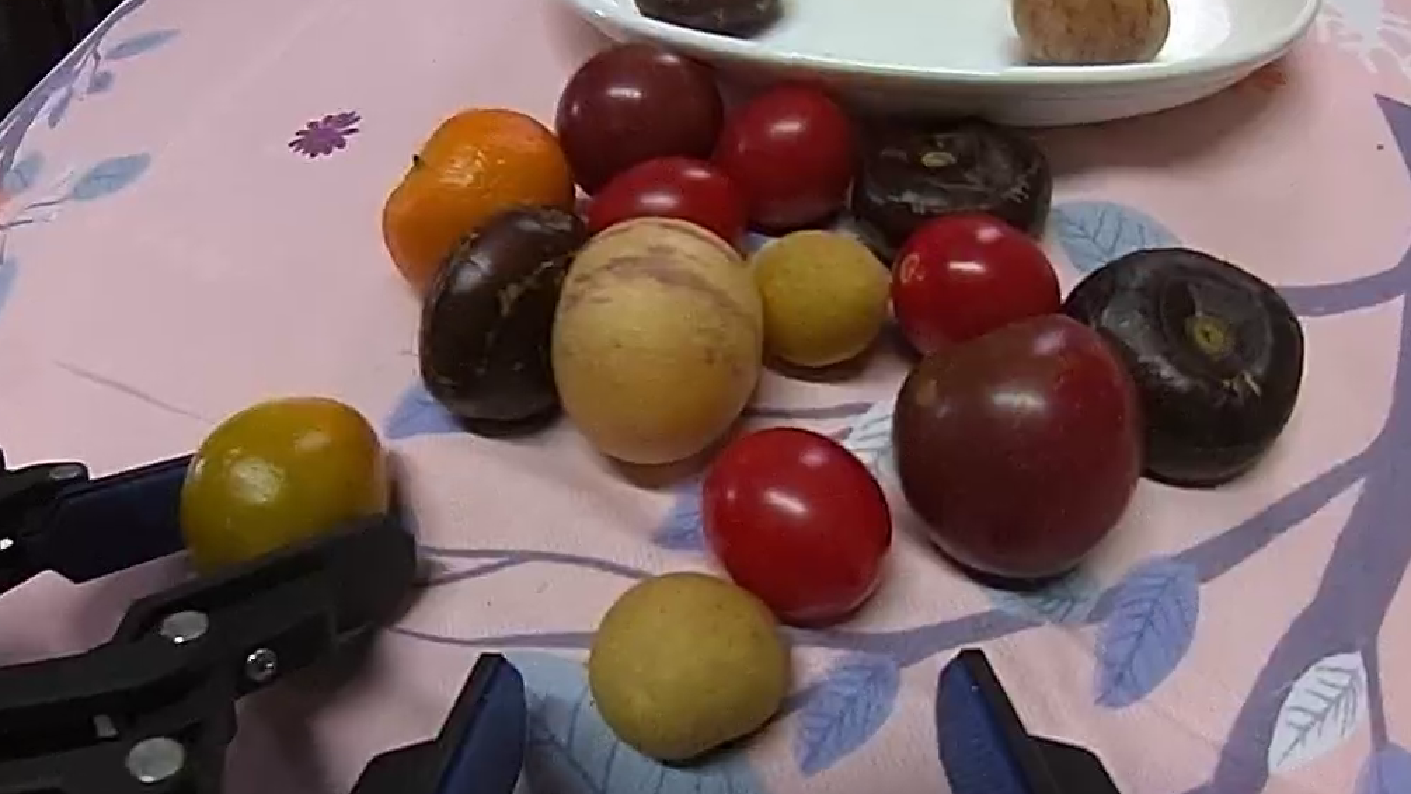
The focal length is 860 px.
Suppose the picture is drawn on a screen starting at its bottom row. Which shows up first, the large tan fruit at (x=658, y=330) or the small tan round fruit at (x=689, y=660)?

the small tan round fruit

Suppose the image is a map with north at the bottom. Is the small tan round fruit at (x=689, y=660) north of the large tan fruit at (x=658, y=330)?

yes

